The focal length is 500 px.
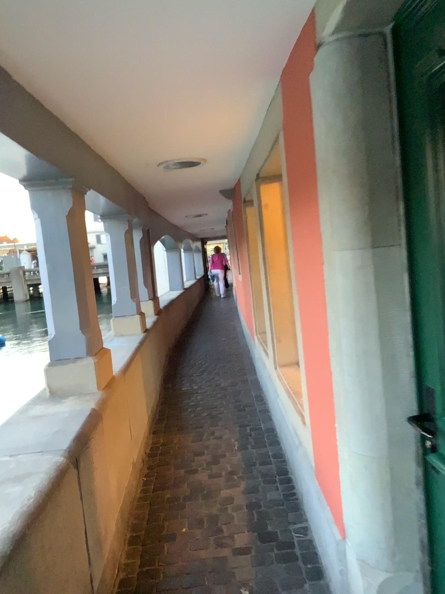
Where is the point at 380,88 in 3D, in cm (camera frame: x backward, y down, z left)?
(-140, -57, -45)

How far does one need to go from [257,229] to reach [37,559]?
265 cm

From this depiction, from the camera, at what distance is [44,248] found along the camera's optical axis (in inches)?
102

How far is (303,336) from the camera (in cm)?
208

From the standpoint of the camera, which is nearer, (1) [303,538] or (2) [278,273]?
(1) [303,538]

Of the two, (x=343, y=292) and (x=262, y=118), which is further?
(x=262, y=118)

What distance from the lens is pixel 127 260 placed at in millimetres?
4648

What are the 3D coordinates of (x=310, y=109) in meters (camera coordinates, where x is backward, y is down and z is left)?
(-1.61, -0.59, -0.29)

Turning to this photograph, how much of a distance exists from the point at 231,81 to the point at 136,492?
2.28m

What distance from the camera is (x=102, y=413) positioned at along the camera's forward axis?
266 centimetres

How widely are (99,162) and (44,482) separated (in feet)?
7.20

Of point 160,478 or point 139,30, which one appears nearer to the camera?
point 139,30

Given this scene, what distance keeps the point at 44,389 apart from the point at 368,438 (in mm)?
1798

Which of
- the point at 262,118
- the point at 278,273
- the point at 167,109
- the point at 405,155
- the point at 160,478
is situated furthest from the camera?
the point at 278,273

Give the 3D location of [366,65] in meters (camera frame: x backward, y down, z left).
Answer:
(-1.39, -0.63, -0.41)

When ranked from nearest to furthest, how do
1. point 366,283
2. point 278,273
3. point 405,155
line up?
point 405,155 → point 366,283 → point 278,273

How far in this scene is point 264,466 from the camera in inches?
122

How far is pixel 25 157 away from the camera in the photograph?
1.98 metres

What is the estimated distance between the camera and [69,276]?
2.65 m

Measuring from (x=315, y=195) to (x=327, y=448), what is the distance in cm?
87

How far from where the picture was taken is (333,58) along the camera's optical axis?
56.6 inches

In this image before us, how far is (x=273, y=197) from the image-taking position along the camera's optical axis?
338cm

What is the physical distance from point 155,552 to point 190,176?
3.03 meters
